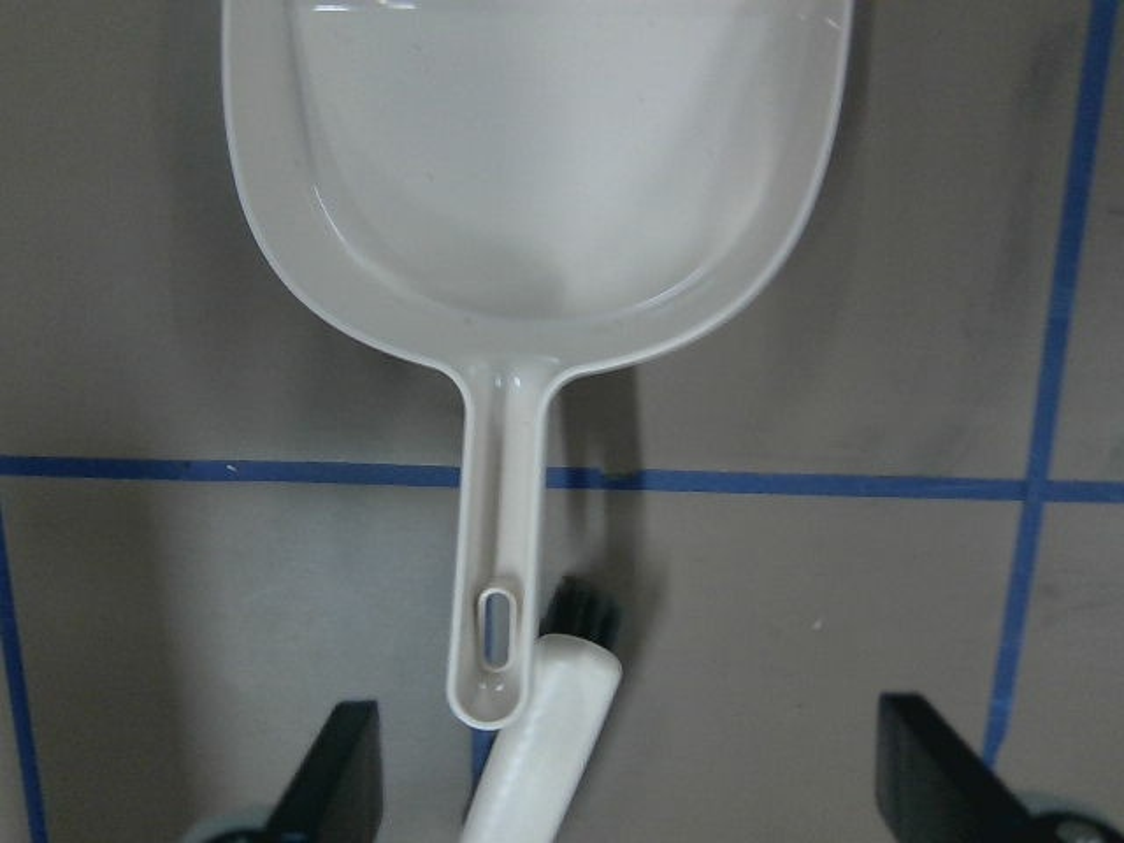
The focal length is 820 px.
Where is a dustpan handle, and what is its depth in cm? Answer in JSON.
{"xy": [494, 636], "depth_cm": 31.5}
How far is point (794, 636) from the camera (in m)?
0.378
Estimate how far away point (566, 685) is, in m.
0.327
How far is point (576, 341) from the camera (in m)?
0.325
